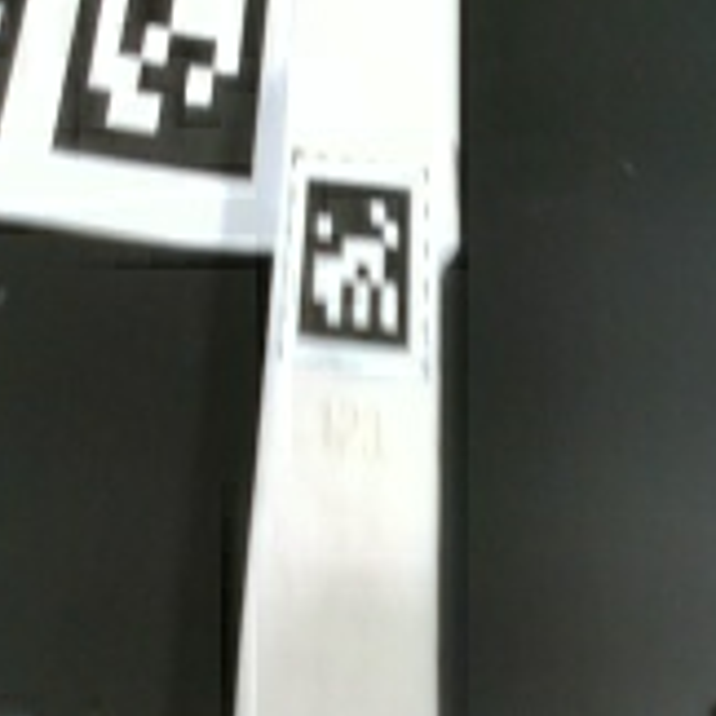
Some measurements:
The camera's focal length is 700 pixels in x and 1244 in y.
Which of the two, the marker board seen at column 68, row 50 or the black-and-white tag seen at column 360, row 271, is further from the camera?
The marker board
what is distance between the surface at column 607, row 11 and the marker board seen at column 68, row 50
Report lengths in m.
About 0.139 metres
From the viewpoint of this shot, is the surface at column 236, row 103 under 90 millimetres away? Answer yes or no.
No
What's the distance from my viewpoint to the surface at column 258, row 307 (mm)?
About 159 millimetres
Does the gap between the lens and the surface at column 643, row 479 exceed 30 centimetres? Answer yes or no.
No
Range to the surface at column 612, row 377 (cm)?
About 15.4 centimetres
